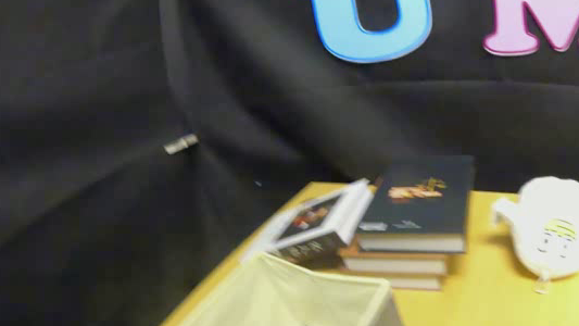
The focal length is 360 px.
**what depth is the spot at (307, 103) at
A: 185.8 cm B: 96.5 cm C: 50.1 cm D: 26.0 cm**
B: 96.5 cm

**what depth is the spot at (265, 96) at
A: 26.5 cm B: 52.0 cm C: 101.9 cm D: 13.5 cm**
C: 101.9 cm

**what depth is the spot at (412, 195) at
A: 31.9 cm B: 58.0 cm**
B: 58.0 cm

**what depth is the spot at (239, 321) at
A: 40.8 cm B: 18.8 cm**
A: 40.8 cm

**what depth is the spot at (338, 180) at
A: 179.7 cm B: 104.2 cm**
B: 104.2 cm

